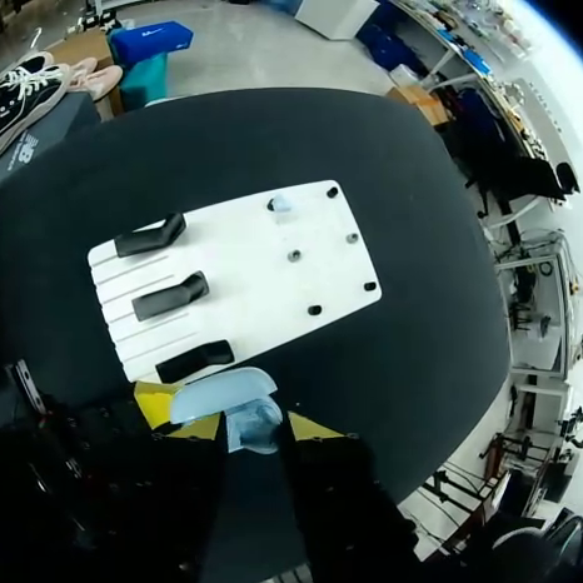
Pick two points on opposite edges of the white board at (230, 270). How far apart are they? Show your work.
Physical span ≈ 15.9 cm
Edge pixels: (208, 206), (260, 353)
Span in the image = √((260 − 208)² + (353 − 206)²) = 156 px
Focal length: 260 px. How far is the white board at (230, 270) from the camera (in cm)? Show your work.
Distance = focal length × physical span ÷ span in the image = 260 × 15.9 ÷ 156 = 26.5 cm
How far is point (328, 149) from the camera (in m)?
0.300
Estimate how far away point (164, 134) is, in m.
0.251
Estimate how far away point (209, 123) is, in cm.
26.4
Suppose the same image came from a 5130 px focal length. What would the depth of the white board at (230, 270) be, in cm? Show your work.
Distance = focal length × physical span ÷ span in the image = 5130 × 15.9 ÷ 156 = 522.9 cm
